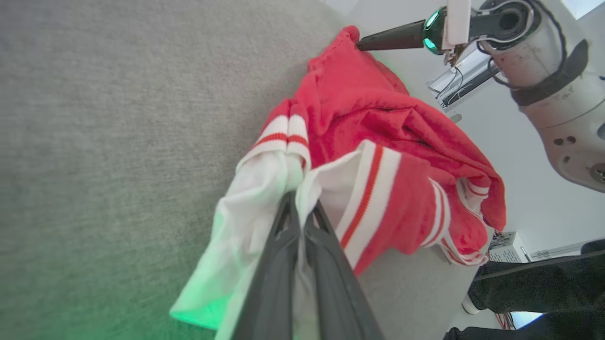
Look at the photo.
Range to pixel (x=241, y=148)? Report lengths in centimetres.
13.4
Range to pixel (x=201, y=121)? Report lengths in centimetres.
12.8
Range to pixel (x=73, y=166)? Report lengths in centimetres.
8.6
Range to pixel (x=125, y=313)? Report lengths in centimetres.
7.7
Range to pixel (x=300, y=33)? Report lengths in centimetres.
24.5
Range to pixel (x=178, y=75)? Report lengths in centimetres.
13.4
